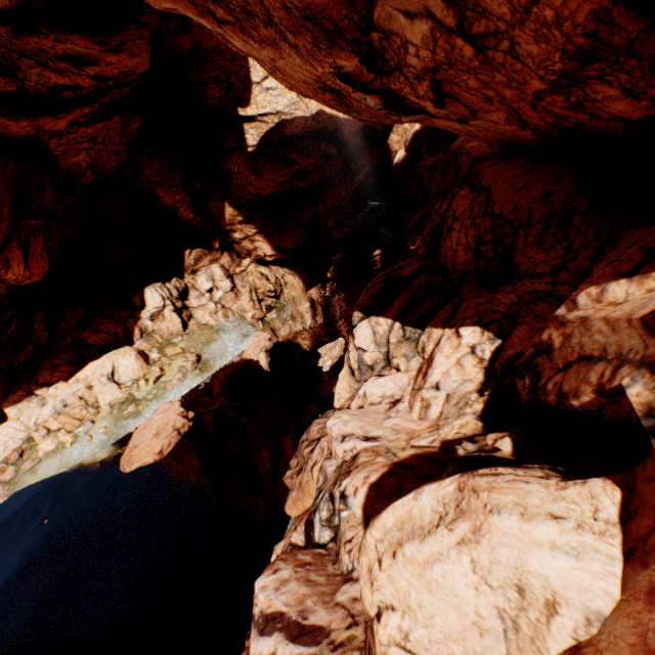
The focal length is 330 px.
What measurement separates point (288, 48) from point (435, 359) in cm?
1142

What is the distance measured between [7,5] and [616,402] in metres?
23.3

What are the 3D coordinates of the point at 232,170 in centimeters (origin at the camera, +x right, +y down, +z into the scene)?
(-790, -1312, 2734)

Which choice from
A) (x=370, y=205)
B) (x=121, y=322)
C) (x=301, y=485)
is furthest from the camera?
(x=370, y=205)

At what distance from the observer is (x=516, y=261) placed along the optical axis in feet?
30.2

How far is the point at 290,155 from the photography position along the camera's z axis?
27.8m

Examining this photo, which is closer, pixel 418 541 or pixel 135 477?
pixel 418 541

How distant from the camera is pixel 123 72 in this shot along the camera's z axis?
1902cm

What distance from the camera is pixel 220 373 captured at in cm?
2442

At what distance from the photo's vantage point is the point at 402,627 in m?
3.19

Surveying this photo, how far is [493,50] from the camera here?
6.79 m

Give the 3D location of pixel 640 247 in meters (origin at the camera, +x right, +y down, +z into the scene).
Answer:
(4.53, -1.16, 4.75)

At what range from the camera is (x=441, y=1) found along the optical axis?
255 inches

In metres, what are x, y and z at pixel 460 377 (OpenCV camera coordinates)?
(3.52, 1.32, 8.70)

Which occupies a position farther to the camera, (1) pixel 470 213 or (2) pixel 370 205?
(2) pixel 370 205

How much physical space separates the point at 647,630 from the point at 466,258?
9.99 metres

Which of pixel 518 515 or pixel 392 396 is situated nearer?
pixel 518 515

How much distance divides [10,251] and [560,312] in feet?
91.4

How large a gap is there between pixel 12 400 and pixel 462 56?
31.0m

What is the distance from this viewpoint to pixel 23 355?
23.2 metres

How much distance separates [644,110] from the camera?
6.51 m

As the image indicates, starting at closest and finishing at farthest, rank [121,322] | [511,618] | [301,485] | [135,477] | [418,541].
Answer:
1. [511,618]
2. [418,541]
3. [301,485]
4. [135,477]
5. [121,322]

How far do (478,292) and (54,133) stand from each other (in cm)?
2441
